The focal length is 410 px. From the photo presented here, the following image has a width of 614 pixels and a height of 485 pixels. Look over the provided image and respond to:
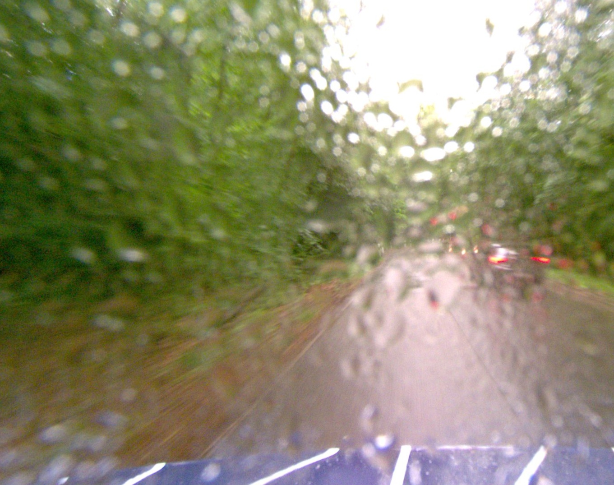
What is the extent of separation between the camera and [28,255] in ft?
22.2

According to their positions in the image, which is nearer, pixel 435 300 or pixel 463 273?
pixel 435 300

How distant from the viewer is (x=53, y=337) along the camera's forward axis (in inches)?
251

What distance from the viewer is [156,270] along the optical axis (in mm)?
10455

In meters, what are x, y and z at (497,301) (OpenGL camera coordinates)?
(5.07, -1.55, -9.98)

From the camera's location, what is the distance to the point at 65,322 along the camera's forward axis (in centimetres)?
667

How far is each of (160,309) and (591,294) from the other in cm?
1093

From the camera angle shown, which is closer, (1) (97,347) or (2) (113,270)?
(1) (97,347)

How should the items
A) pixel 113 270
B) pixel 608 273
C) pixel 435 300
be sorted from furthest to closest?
1. pixel 608 273
2. pixel 435 300
3. pixel 113 270

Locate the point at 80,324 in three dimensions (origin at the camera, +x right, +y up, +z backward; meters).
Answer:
(-3.09, -1.18, -6.94)

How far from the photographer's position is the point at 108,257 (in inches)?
325

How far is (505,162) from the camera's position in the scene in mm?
21662

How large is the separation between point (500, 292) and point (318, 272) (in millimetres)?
11331

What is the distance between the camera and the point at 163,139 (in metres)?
4.02

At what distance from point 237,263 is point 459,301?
7.05 m

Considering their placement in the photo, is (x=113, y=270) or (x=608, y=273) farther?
(x=608, y=273)

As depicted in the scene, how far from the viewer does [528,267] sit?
31.9 ft

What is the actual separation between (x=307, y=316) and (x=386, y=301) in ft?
9.96

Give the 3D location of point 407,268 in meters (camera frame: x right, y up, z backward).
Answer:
(5.52, -1.38, -21.32)

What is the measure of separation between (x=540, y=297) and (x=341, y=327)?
6.30 meters

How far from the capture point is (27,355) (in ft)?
18.8

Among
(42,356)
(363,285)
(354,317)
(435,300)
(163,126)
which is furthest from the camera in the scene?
(363,285)

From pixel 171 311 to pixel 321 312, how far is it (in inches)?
117
